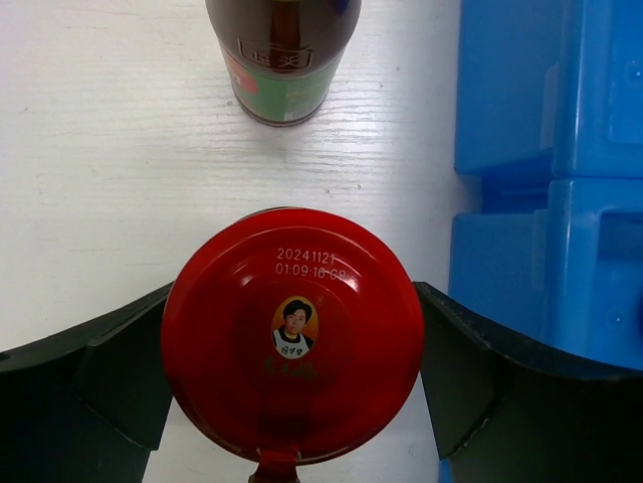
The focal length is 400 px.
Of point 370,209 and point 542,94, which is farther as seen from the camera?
point 370,209

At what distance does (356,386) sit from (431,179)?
167mm

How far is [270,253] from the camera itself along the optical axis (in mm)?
93

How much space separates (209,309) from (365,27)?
0.651ft

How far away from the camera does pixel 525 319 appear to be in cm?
14.9

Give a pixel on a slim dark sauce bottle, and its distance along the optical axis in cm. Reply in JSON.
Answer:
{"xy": [283, 60], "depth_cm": 13.0}

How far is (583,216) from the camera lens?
0.413ft

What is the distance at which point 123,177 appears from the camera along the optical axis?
0.22 meters

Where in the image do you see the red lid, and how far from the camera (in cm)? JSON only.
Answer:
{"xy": [293, 352], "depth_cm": 9.5}

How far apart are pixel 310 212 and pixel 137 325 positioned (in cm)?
5.6

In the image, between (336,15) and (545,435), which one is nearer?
(545,435)

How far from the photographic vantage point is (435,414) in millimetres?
117

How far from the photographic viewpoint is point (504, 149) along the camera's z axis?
0.18 m

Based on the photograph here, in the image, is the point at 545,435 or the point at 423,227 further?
the point at 423,227

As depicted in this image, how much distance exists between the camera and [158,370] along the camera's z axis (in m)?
0.12

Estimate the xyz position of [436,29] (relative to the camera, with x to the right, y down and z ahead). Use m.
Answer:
(0.072, -0.125, 0.228)

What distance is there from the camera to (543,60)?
144mm

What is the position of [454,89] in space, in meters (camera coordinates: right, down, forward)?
(0.083, -0.092, 0.231)

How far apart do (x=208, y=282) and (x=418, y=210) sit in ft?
0.56
